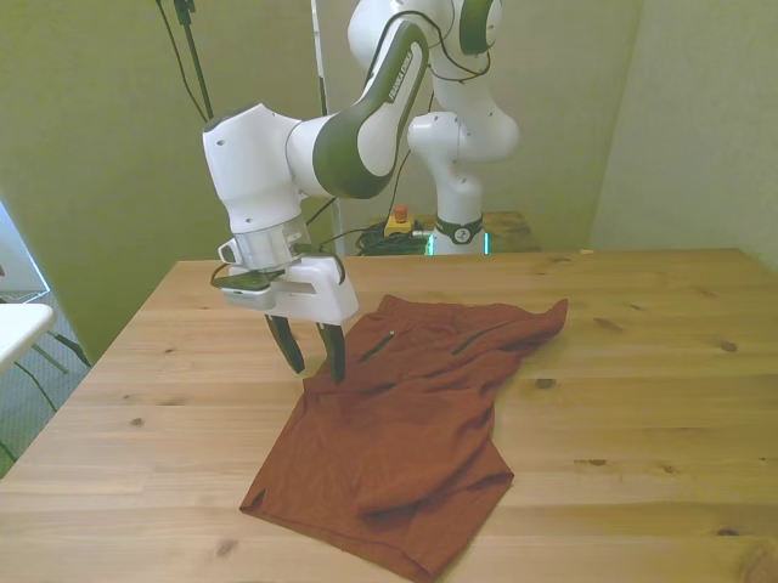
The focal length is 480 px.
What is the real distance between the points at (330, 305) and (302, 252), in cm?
7.1
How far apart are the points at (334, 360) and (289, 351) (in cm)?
9.3
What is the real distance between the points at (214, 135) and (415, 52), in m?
0.27
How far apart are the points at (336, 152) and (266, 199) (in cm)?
9.5
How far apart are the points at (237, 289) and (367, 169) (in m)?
0.27
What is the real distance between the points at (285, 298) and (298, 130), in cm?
20.2
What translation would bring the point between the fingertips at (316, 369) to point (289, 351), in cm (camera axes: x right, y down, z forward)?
-3.9, -2.4, 1.2
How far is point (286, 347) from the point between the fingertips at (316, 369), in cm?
5.3
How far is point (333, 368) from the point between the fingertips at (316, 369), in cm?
5.6
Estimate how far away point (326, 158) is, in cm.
51.8
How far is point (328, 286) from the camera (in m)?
0.54
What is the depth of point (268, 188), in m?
0.53
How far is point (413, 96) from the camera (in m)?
0.59
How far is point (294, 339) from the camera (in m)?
0.68
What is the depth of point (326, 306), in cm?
55.5
